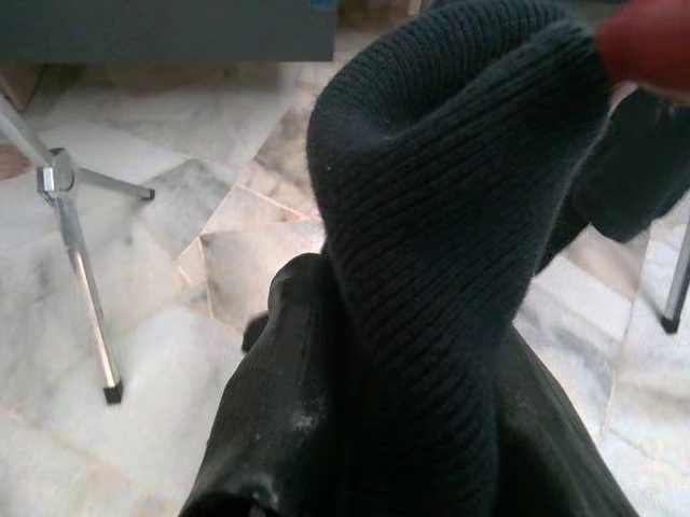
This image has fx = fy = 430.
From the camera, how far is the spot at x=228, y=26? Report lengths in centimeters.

86.3

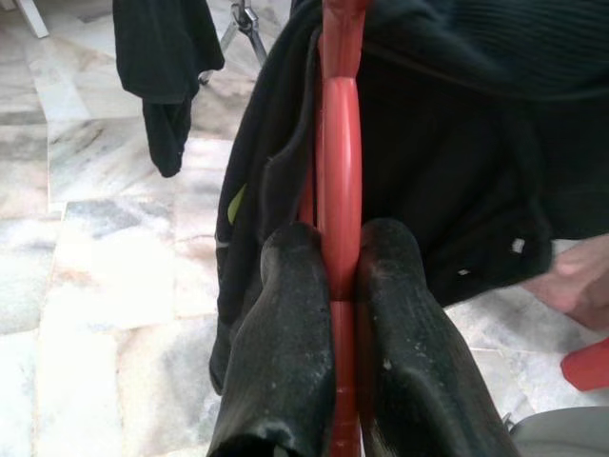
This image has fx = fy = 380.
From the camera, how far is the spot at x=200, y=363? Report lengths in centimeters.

78.6

